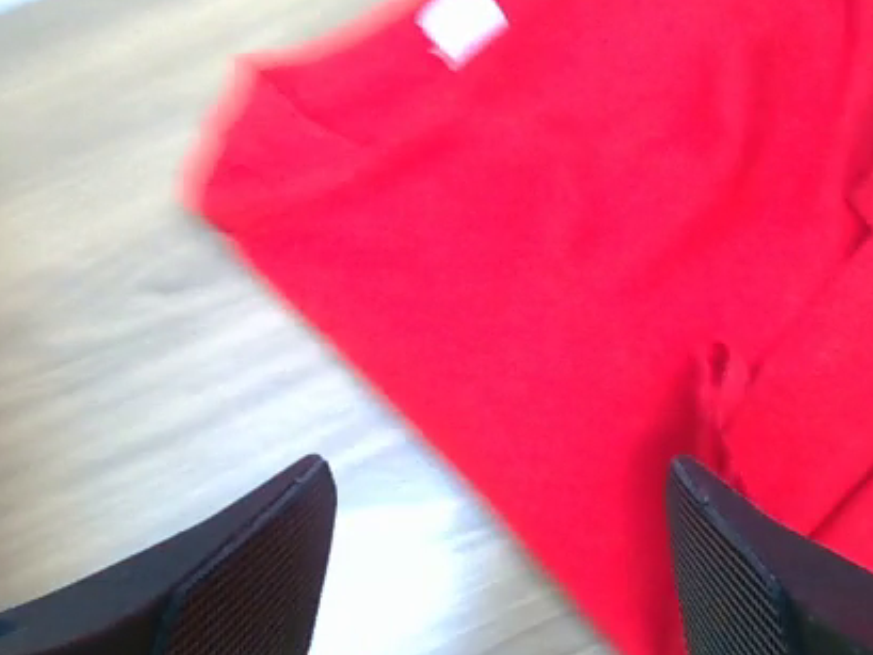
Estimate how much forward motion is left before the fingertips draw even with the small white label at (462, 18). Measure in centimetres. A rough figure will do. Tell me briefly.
Around 22 cm to go.
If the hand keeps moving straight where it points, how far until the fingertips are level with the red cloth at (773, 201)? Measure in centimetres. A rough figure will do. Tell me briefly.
15 cm forward.
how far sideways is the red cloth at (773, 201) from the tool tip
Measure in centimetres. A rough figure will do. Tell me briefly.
9 cm right, approximately.
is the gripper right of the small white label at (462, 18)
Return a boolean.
True
